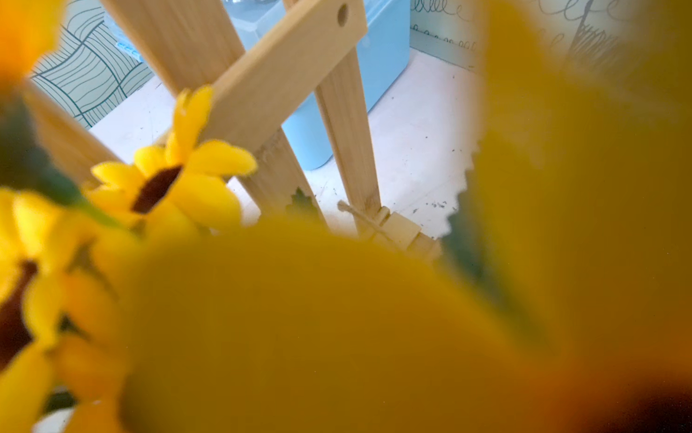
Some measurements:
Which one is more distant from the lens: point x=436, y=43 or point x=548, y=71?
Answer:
point x=436, y=43
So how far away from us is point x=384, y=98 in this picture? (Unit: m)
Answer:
0.269 metres
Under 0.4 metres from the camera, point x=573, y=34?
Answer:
yes
